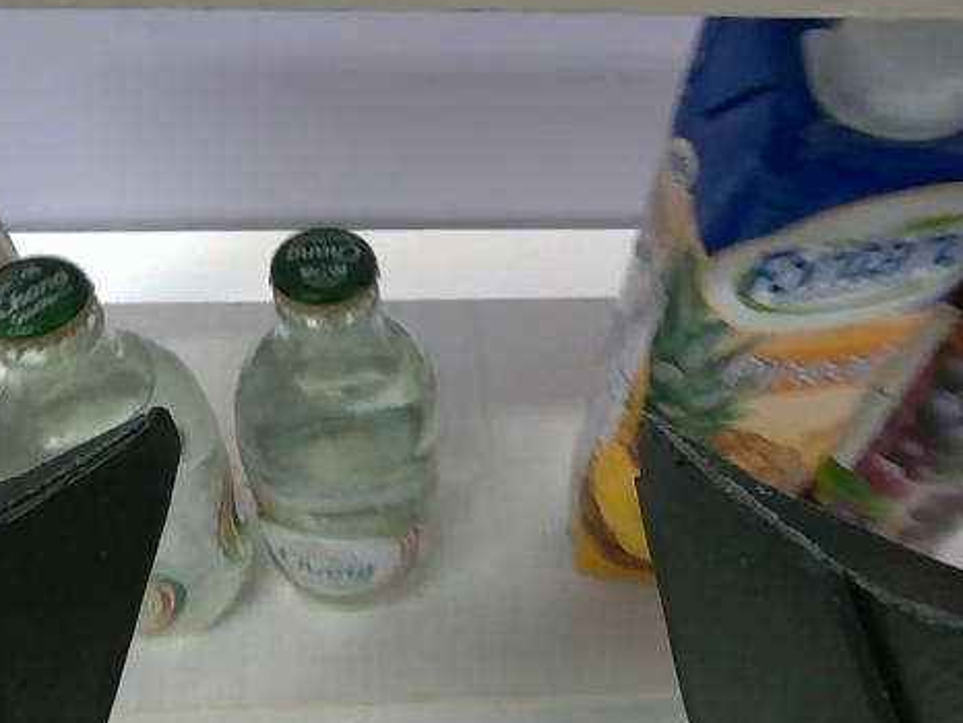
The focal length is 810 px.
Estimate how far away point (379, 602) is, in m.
0.310
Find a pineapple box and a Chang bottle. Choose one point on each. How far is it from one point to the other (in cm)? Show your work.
Pineapple box: pixel (850, 160), depth ≈ 16.0 cm
Chang bottle: pixel (337, 387), depth ≈ 22.4 cm
Offset in the image plane ≈ 12.0 cm
Depth offset = 22.4 − 16.0 = 6.4 cm
Straight-line distance = √(offset in the image plane² + depth offset²) = √(12.0² + 6.4²) = 13.6 cm
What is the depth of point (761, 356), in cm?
20.3
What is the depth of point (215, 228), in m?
0.533
